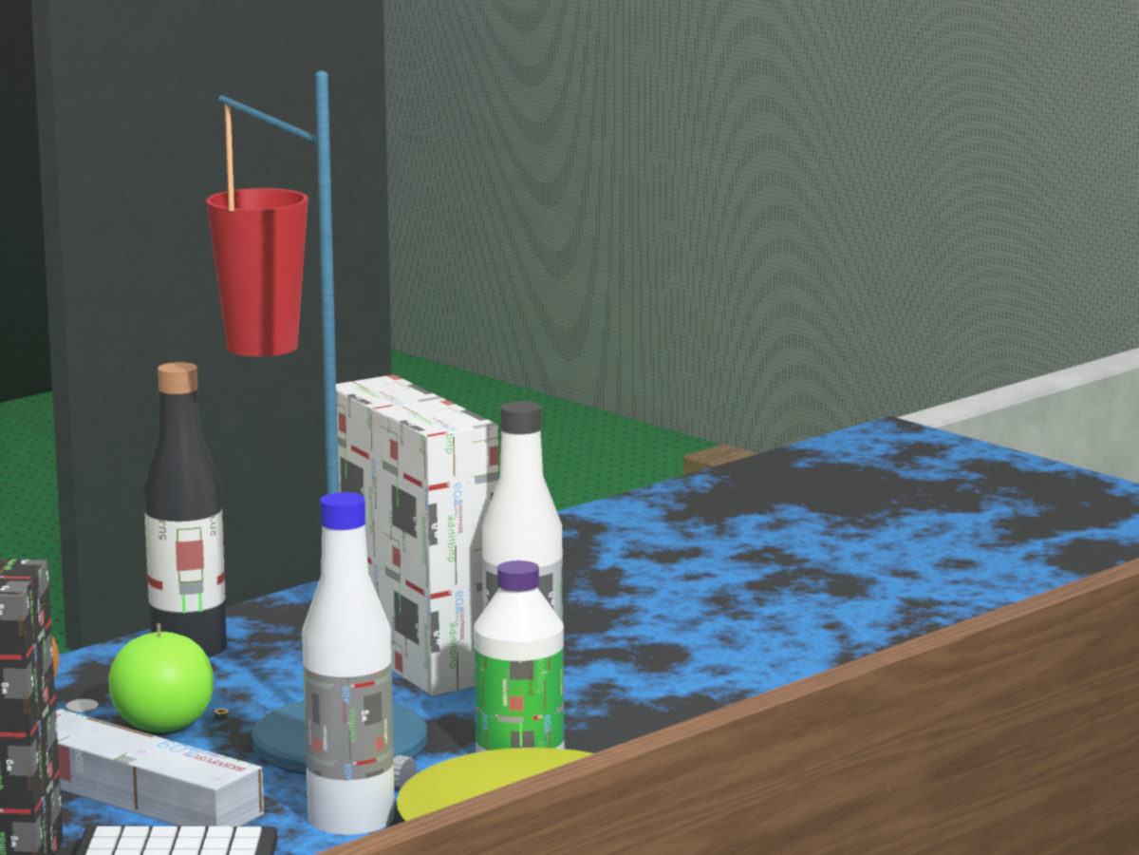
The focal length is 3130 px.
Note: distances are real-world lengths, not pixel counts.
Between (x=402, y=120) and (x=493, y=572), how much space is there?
13.642 ft

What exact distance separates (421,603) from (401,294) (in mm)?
4178

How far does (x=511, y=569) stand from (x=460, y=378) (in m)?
4.15

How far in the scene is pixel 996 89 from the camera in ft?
17.24

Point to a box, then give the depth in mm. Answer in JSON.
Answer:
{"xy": [155, 775], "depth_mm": 2159}

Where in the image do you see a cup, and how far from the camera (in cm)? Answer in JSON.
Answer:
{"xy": [259, 267], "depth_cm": 229.9}

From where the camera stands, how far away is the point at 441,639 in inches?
93.77

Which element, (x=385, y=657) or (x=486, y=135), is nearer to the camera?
(x=385, y=657)

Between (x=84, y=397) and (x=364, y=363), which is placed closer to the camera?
(x=84, y=397)

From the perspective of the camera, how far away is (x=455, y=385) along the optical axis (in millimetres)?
6321

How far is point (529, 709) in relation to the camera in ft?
7.31

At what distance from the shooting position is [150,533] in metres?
2.45

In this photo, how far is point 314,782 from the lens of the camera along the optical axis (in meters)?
2.15

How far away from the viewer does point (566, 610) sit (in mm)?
2575

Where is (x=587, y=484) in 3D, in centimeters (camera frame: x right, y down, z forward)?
(3.2, 10.2, 568.1)

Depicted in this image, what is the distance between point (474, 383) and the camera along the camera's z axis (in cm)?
633.4

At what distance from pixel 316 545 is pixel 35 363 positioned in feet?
4.42

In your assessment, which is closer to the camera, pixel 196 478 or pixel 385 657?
pixel 385 657

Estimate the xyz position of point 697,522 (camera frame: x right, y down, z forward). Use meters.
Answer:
(0.114, 0.085, 2.794)
